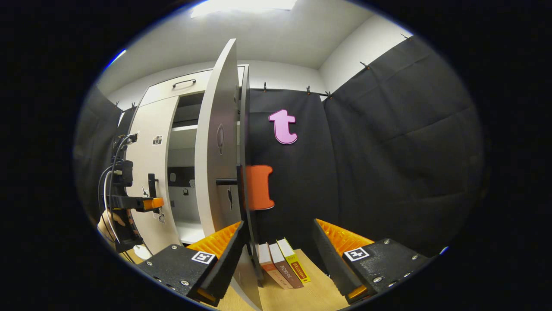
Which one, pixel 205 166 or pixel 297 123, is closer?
pixel 205 166

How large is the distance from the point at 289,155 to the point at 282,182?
0.426 ft

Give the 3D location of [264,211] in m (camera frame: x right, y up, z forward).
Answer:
(-0.051, -0.235, 0.514)

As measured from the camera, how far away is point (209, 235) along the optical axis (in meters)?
0.078

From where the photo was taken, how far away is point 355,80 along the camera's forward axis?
46.0 cm

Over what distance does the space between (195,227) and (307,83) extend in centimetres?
145.7

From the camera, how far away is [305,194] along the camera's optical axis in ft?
1.839

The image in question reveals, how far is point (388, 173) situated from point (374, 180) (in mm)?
67

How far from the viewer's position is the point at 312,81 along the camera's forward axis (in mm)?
1156

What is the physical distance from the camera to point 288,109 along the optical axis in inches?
25.10

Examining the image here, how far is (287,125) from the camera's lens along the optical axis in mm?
615

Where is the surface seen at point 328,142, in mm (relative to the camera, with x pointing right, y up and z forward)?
(252, 91, 633)

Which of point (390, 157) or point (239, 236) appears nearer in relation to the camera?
point (239, 236)

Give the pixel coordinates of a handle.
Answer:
[183,82]

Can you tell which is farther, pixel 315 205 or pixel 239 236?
pixel 315 205

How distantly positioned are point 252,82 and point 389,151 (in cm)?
114.6

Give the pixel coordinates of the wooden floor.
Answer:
(310, 293)

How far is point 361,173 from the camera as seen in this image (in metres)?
0.484

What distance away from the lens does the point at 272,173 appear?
0.556 metres
